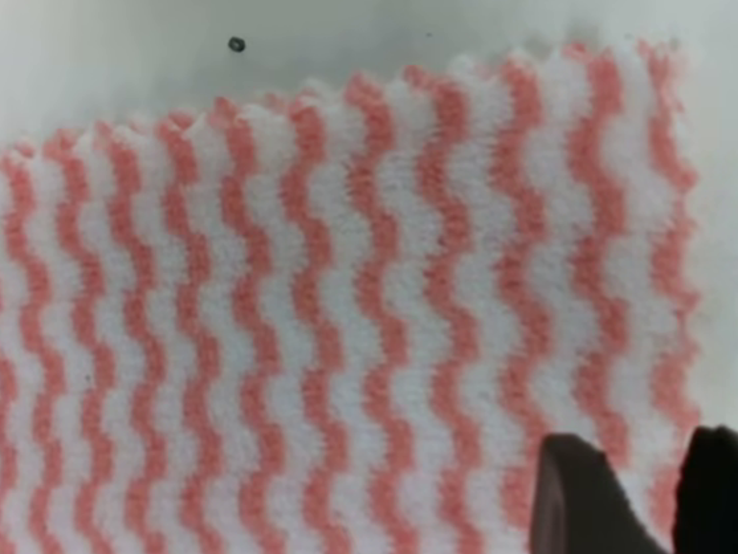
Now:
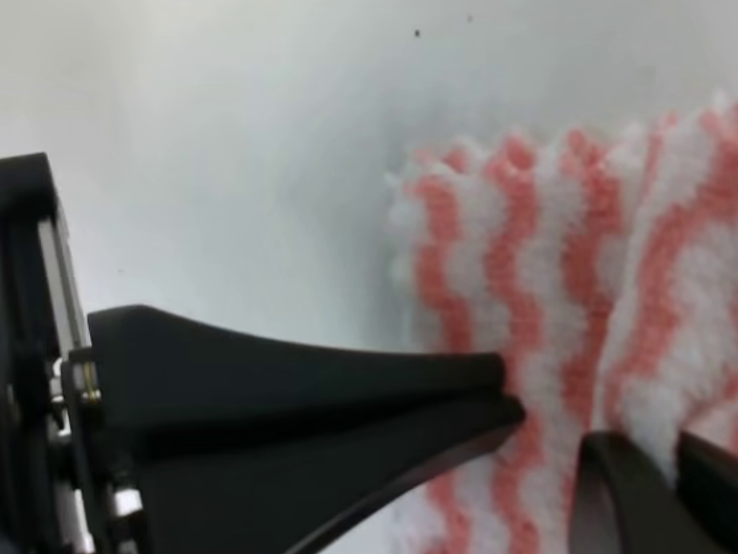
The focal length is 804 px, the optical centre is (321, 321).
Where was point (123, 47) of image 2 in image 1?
out of view
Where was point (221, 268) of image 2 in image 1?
out of view
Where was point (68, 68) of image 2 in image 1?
out of view
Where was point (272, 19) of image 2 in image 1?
out of view
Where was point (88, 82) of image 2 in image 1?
out of view
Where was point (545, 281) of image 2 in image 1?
out of view
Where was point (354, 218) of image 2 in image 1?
out of view
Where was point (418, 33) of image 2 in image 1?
out of view
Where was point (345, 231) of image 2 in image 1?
out of view
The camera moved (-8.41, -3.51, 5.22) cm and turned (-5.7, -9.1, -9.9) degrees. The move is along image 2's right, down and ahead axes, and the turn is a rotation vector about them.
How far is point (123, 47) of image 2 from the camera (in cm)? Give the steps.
Same point in image 1: out of view, so can't triangulate
Estimated depth: about 18.4 cm
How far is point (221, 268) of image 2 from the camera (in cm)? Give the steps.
Same point in image 1: out of view, so can't triangulate
Estimated depth: about 18.3 cm
